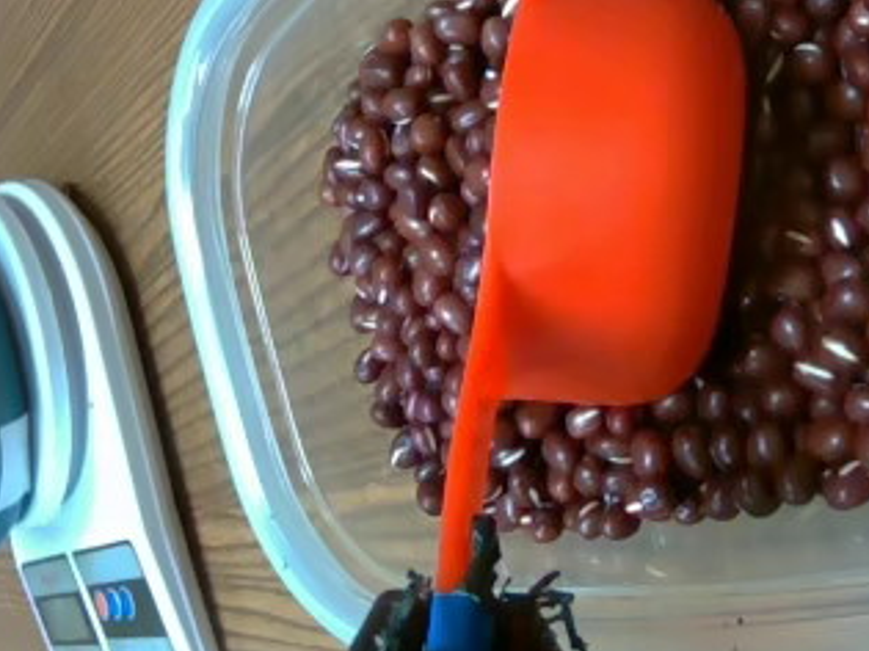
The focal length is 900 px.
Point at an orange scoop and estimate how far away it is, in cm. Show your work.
Pixel: (616, 164)
Opposite edges: (480, 273), (718, 307)
Size in pixels = sqrt((718 - 480)^2 + (307 - 273)^2) = 240 px
Physical size: about 3.0 cm
Depth = focal length * physical size / size in pixels = 900 * 3.0 / 240 = 11.2 cm
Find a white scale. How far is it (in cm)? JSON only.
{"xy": [100, 555], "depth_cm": 35.5}
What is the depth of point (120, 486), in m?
0.331
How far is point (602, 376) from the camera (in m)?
0.116
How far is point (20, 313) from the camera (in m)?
0.332
